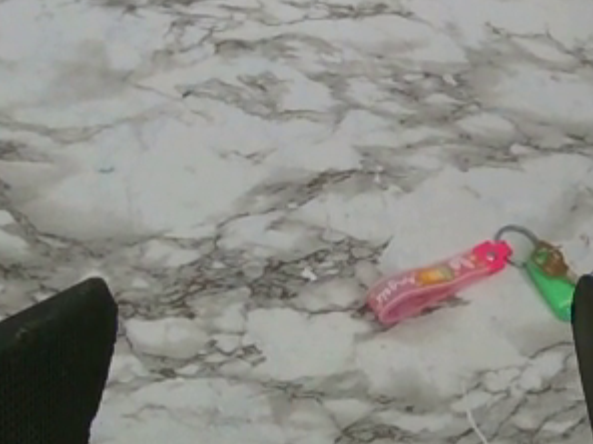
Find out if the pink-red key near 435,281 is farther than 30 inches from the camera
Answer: No.
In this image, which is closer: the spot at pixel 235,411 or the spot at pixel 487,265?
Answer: The spot at pixel 235,411.
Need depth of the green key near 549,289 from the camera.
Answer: 17.8 inches.
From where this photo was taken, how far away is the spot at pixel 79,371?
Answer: 5.3 inches.
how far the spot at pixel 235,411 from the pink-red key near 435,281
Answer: 5.2 inches.
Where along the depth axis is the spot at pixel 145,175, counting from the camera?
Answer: 17.8 inches.
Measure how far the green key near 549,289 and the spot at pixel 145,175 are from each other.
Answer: 9.6 inches.
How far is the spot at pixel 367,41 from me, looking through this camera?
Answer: 22.1 inches.
